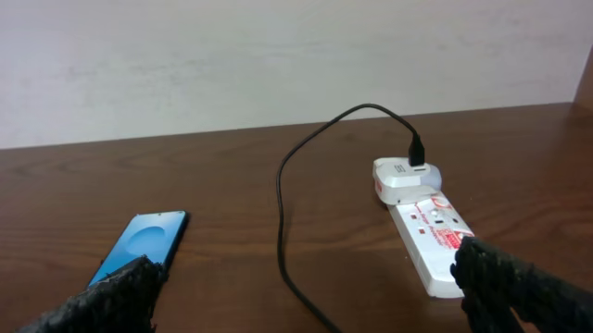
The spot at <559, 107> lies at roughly 56.6 cm from the camera.
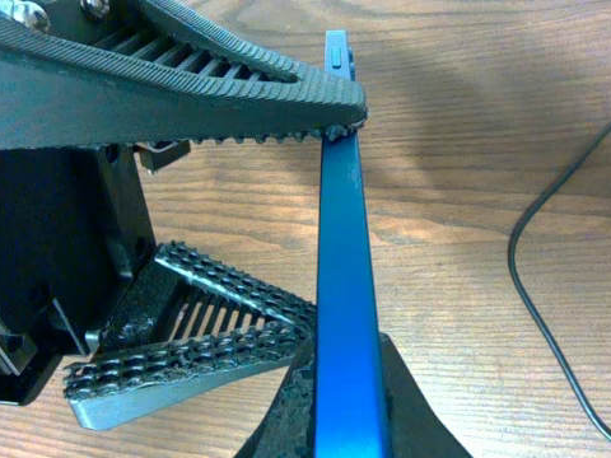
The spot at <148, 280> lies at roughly 15.5 cm from the camera.
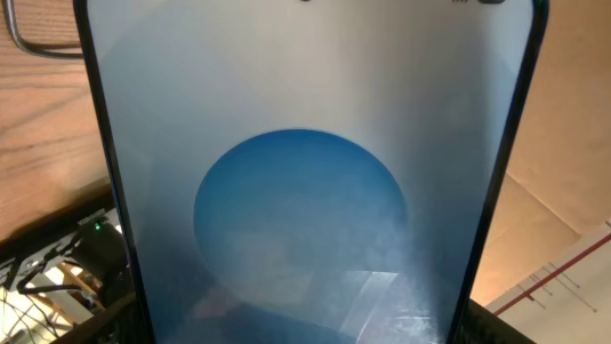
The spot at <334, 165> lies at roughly 7.3 cm from the camera.
